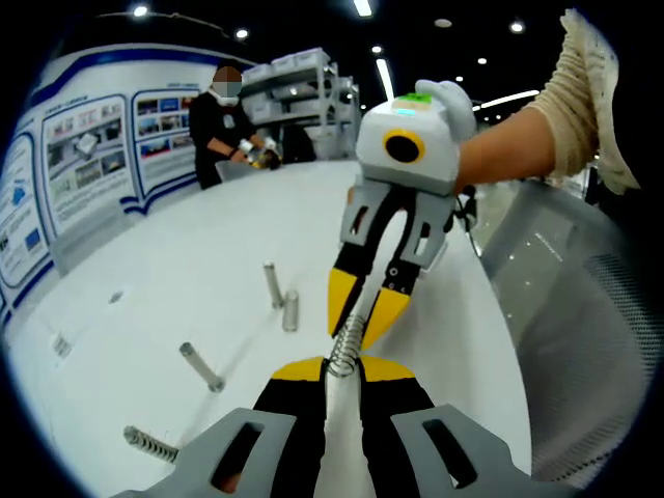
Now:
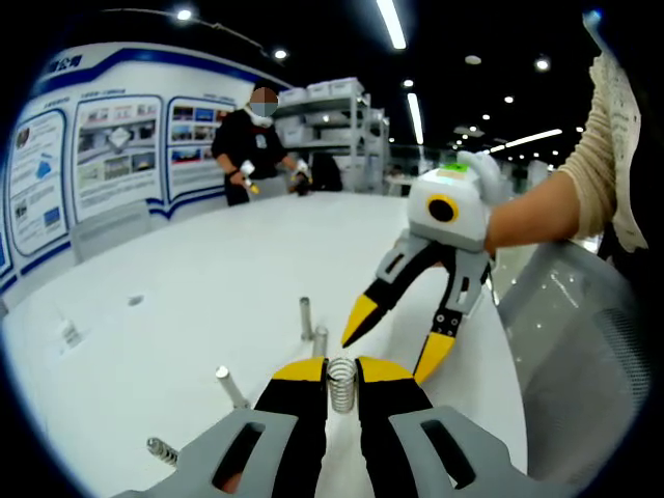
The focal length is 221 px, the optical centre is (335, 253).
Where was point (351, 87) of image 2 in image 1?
[316, 57]
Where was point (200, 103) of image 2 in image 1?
[164, 93]
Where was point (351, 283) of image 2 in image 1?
[323, 245]
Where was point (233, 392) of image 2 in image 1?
[204, 370]
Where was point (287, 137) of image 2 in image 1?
[256, 114]
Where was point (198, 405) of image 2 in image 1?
[177, 389]
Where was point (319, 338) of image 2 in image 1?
[289, 304]
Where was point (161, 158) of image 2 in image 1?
[130, 155]
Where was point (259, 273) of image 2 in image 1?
[231, 248]
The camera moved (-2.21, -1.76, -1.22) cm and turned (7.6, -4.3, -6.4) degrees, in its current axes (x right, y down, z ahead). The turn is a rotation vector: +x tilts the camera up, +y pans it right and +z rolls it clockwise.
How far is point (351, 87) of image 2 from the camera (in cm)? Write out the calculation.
Same point in image 1: (316, 57)
Lens distortion: too large to triangulate
Estimated depth ≈ 187.7 cm
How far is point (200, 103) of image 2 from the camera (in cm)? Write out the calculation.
Same point in image 1: (164, 93)
Lens distortion: too large to triangulate
Estimated depth ≈ 159.0 cm
